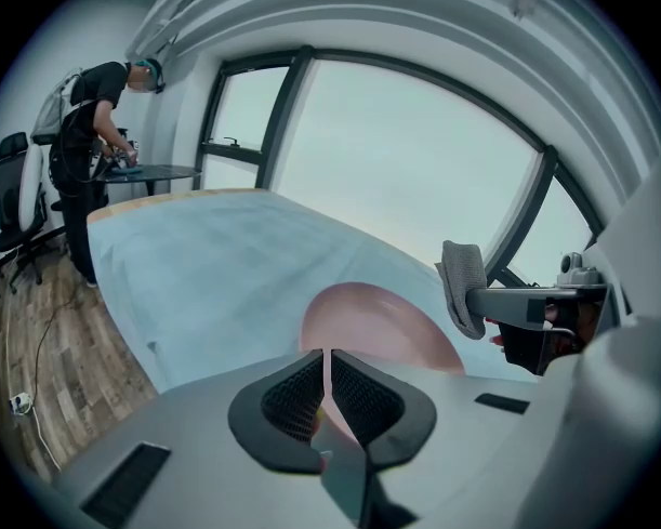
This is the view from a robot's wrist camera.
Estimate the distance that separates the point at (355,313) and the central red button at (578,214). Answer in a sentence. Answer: I can't find the central red button in this picture.
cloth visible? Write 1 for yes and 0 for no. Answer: 1
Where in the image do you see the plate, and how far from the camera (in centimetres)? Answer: (386,322), 26.2 cm
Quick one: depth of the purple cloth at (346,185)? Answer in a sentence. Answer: I'd need a view that shows the purple cloth, and this one doesn't.
